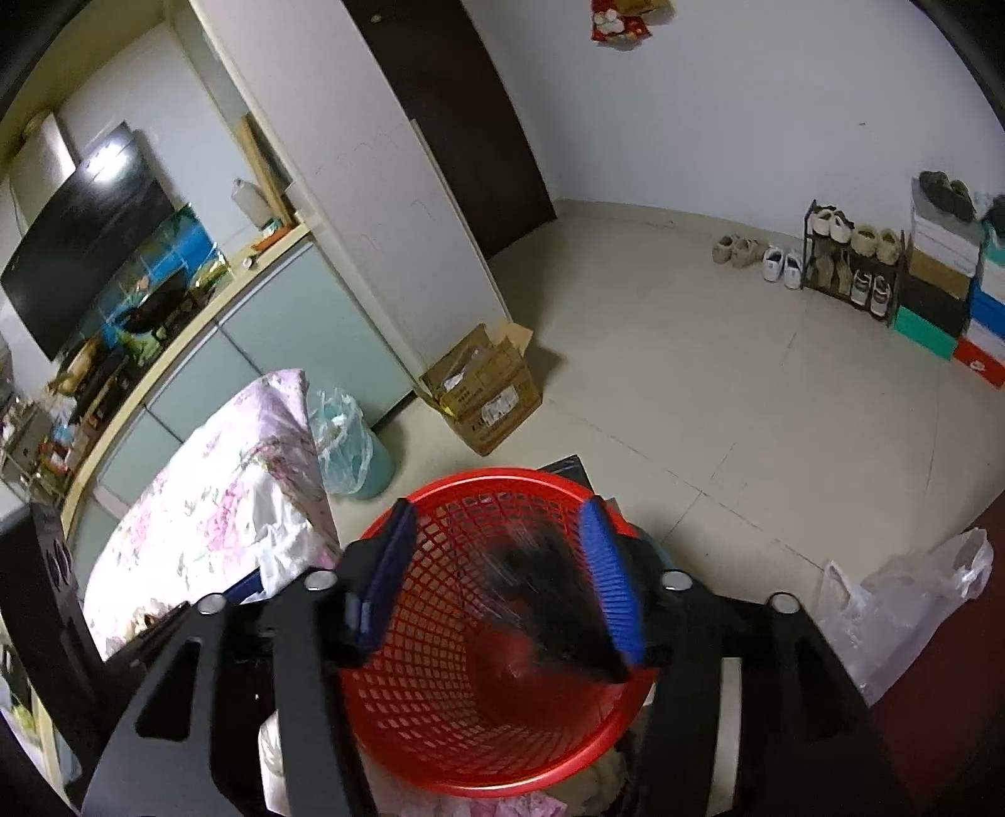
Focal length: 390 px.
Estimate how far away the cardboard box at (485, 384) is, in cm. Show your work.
True size ≈ 31.4 cm
Endpoints: (447, 422), (528, 344)
Apparent size = √((528 - 447)² + (422 - 344)²) = 112 px
Depth = focal length · true size / apparent size = 390 · 31.4 / 112 = 109.3 cm
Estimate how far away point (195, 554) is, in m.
0.287
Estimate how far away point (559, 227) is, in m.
2.035
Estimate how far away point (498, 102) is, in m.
1.603
